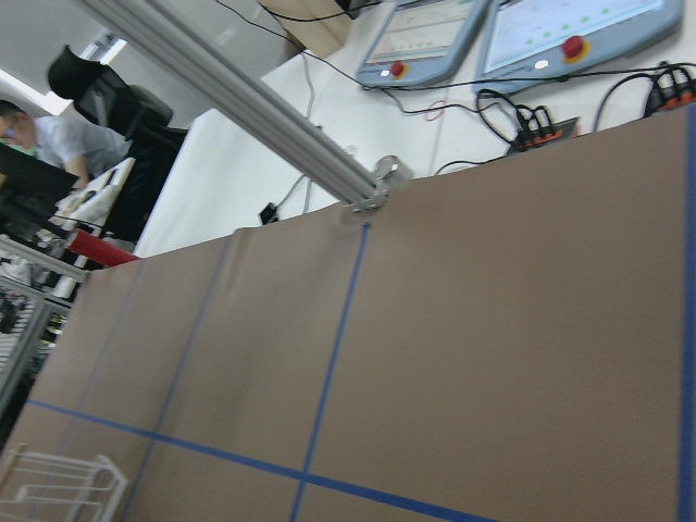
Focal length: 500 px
- camera to the spot at pixel column 212, row 190 distance pls
I need it in mm. Number only.
= 1354
- How far is the spot at pixel column 196, row 435 to the spot at pixel column 311, row 61 (mm)? Number only.
= 946
- Of the spot at pixel column 144, row 262 and the spot at pixel column 146, row 325, which has the smaller depth?
= spot at pixel column 146, row 325
- Compare the depth of the spot at pixel column 175, row 405 and the spot at pixel column 311, row 61. Which is farther?
= spot at pixel column 311, row 61
- What distance is the spot at pixel column 491, row 331 from the camera at (mm)? Number only.
= 529
- What's the distance to the spot at pixel column 196, row 435 from the camera position (mm)? Number only.
= 770
- Measure the spot at pixel column 146, row 325 to the spot at pixel column 175, row 405, straight line. I need it in mm. Number only.
= 254
